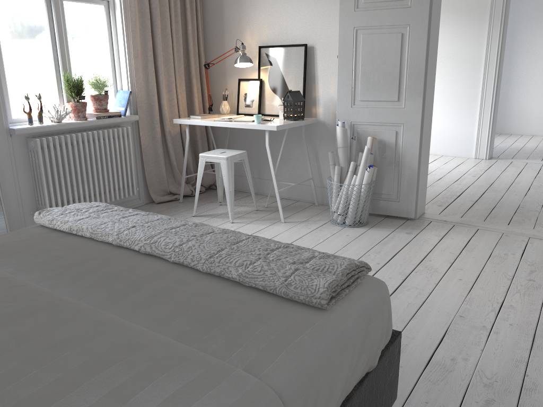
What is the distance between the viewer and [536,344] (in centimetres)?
208

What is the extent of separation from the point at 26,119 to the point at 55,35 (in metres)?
0.67

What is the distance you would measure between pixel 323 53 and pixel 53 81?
7.07 ft

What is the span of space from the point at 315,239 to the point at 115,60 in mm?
2284

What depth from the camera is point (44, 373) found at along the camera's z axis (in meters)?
0.96

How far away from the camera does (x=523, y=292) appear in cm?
256

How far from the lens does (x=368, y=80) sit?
12.0ft

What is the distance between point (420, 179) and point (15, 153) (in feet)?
9.94

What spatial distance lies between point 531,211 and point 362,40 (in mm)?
2050

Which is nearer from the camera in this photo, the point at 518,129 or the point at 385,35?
the point at 385,35

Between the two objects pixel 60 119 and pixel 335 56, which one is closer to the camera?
pixel 60 119

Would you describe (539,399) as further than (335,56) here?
No

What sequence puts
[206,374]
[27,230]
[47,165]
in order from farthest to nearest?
[47,165] > [27,230] > [206,374]

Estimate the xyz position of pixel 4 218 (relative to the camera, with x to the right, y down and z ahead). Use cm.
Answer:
(-182, 11, 321)

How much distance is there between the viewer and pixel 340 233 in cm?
351

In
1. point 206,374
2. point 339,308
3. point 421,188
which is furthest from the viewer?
point 421,188

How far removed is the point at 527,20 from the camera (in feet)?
26.1

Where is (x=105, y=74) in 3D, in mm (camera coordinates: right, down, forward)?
(-1406, -1078, 3978)

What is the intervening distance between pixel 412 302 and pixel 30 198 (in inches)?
109

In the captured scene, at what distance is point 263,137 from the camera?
4478mm

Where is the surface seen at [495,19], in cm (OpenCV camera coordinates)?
(276, -225, 580)

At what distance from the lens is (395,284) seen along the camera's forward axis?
2682mm

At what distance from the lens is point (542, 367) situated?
1.92m
